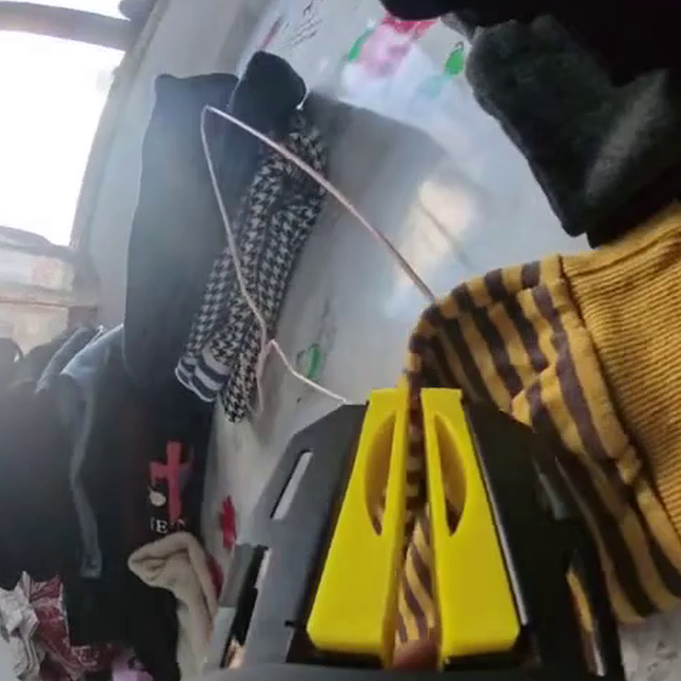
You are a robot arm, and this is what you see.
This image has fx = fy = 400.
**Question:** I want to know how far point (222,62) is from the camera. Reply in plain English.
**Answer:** The camera is 1323 mm from point (222,62).

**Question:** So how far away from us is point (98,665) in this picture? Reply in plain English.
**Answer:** It's about 987 mm away.

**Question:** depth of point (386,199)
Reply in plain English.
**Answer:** The depth is 307 mm.

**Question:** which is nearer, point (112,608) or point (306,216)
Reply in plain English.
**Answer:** Point (306,216) is in front.

